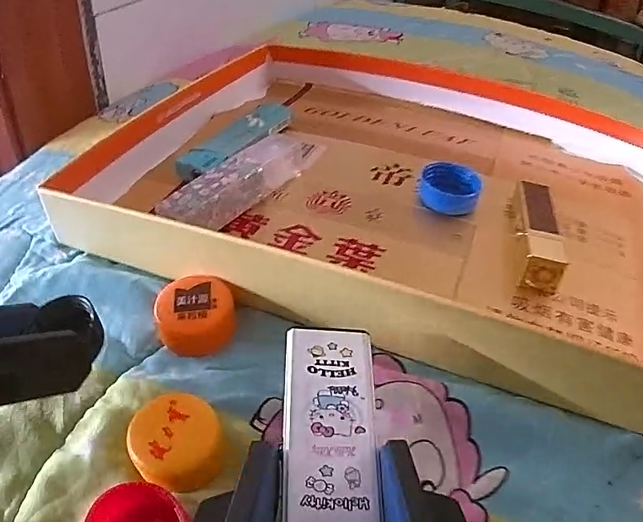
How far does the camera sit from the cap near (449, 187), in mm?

245 mm

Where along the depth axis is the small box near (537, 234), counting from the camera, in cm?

19.6 cm

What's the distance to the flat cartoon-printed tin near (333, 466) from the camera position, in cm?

11.2 cm

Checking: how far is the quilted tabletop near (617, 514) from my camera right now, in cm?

12.1 cm

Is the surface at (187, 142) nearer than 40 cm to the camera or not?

yes

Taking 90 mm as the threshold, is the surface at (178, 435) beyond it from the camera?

yes

